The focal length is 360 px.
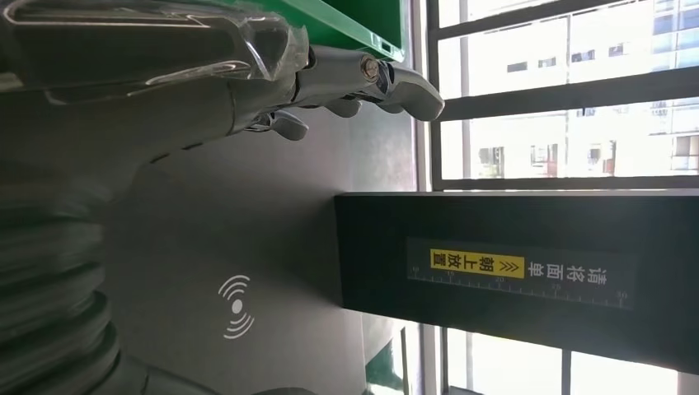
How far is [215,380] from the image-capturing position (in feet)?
0.93
